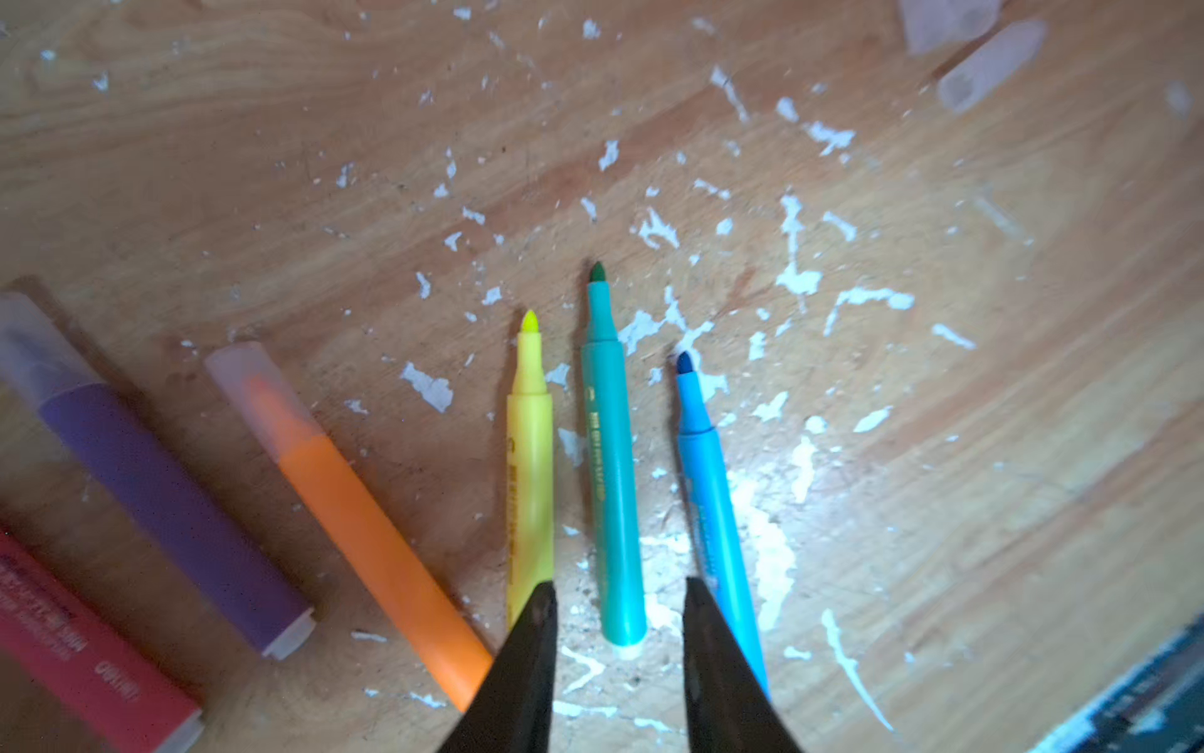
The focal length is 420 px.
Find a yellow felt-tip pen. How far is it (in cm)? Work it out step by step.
Position in the image: (528, 401)
Edge pixels: (506, 468), (552, 468)
Span in pixels = 552 - 506 = 46 px
Real span ≈ 1.5 cm
Distance = focal length · real span / span in pixels = 420 · 1.5 / 46 = 13.7 cm
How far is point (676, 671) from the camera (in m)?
0.151
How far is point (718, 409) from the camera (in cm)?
15.7
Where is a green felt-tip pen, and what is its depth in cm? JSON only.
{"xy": [608, 419], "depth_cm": 14.2}
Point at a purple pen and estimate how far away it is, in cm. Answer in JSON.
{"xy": [110, 443], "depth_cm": 12.4}
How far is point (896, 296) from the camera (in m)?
0.167
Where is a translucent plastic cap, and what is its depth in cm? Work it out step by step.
Position in the image: (244, 372)
Edge pixels: (226, 347), (297, 445)
Span in pixels = √((297 - 226)² + (445 - 347)²) = 121 px
Real span ≈ 3.6 cm
Distance = focal length · real span / span in pixels = 420 · 3.6 / 121 = 12.5 cm
